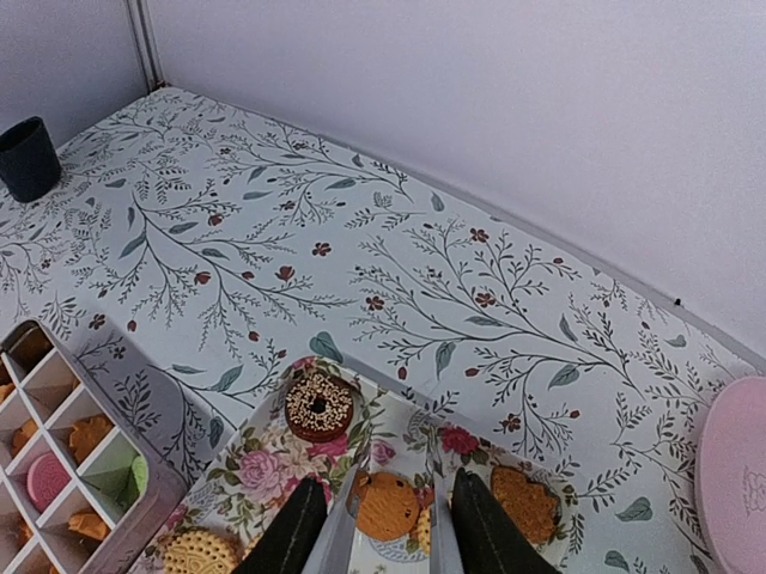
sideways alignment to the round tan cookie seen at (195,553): left: 11 centimeters
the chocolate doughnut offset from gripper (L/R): left: 4 centimeters
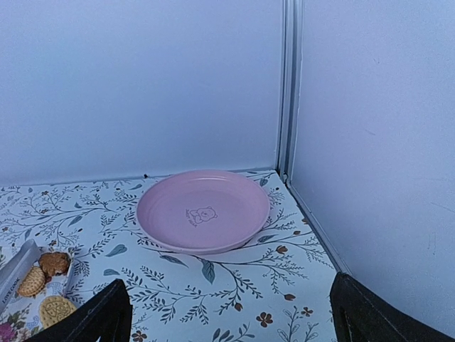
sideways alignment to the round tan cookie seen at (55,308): left: 18 centimeters
